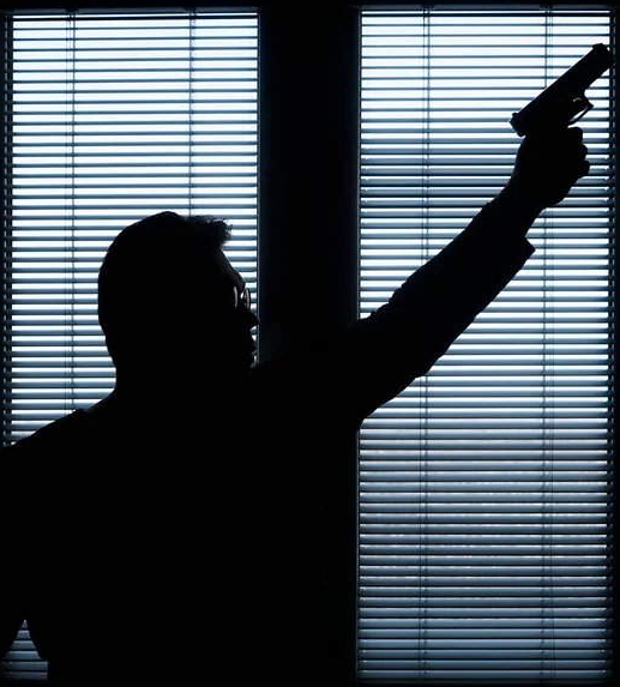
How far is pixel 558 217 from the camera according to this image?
1311 millimetres

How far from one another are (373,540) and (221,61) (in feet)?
3.75

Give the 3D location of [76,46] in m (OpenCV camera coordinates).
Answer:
(-0.54, -0.69, 1.34)

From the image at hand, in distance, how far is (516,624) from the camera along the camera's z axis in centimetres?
128

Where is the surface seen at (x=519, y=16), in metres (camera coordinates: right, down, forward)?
(0.48, -0.74, 1.32)

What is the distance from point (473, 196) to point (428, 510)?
0.71 metres

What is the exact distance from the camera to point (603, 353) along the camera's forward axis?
1299 millimetres

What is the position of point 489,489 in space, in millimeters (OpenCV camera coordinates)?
(398, 324, 1274)

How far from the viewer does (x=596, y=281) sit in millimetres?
1313

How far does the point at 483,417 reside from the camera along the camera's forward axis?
1.28m

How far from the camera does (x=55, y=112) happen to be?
1.33 meters

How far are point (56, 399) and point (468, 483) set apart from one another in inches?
37.9

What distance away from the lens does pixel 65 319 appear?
134 centimetres

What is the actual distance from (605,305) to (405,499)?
64 centimetres

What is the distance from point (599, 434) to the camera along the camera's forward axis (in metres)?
1.30

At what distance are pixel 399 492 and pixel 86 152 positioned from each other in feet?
3.46

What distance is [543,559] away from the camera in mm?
1281

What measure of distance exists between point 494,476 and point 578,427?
217mm
